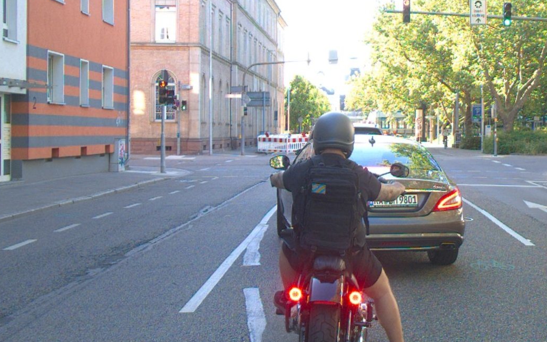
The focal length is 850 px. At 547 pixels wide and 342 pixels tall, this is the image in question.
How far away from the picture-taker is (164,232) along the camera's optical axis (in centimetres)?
1346

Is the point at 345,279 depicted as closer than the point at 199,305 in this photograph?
Yes

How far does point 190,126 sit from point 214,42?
24.9ft

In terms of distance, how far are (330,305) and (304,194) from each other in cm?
84

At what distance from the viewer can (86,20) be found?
27159 mm

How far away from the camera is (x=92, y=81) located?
2778cm

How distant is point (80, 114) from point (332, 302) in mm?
23023

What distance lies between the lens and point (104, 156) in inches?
1172

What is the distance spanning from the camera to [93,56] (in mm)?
27797

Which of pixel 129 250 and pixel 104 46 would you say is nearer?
pixel 129 250

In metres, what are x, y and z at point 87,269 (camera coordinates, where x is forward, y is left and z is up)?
(10.05, 2.10, -1.05)

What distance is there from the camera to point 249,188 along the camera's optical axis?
2275 cm

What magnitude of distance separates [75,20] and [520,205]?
14.7 metres

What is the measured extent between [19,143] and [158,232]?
34.3 ft

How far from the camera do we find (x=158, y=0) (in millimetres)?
48925

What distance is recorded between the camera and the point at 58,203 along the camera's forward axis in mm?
18479

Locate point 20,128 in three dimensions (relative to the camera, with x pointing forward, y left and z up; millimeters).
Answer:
(22728, 6435, 1066)

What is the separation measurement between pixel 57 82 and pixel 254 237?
14.5 metres

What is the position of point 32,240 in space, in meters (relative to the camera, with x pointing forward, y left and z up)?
(12.65, 3.40, -0.93)

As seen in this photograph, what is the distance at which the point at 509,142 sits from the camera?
53.9 m

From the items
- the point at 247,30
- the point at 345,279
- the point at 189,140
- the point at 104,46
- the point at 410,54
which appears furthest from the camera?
the point at 410,54

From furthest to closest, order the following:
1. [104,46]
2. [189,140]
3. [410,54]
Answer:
[410,54] > [189,140] > [104,46]

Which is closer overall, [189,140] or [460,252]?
[460,252]
